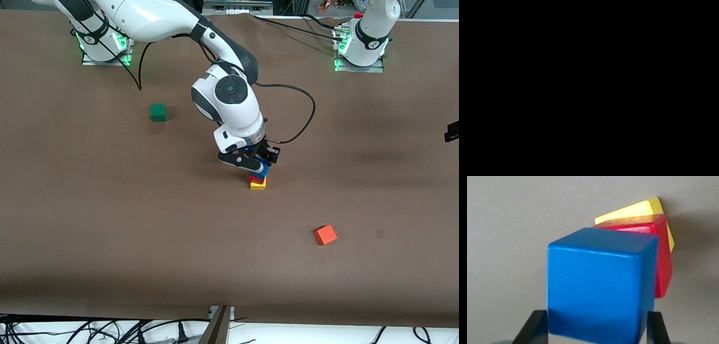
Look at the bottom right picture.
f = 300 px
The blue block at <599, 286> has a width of 6.0 cm.
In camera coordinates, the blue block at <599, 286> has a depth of 15.1 cm.
